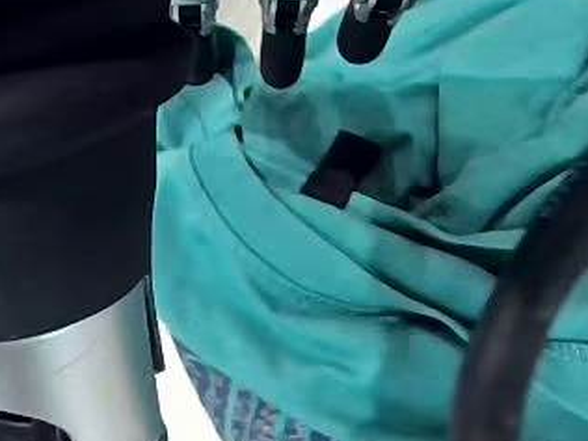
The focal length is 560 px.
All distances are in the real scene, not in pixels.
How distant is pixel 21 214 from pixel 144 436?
4.4 centimetres

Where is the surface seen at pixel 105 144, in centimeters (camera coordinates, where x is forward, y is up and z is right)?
(5.8, 0.8, -2.0)

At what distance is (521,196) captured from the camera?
0.18 m

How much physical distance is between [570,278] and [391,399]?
0.06 meters

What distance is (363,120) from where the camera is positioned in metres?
0.21

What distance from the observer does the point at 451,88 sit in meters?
0.20

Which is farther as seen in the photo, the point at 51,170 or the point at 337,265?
the point at 337,265

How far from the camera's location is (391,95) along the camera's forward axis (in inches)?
8.32

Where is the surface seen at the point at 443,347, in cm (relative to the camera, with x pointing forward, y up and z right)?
(16.4, -3.4, 3.9)

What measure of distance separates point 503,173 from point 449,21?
0.06 m

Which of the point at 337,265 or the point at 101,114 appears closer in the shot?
the point at 101,114

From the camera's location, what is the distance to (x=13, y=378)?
0.07m

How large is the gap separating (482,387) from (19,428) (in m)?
0.12

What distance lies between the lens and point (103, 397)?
76mm

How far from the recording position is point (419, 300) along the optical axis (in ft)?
0.55

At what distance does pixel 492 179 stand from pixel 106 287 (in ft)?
0.48

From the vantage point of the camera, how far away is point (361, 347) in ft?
0.55

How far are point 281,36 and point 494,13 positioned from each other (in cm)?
8.9

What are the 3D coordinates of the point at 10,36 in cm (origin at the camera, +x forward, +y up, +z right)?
(4.6, 1.7, -2.5)

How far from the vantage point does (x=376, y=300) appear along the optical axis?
0.17 meters
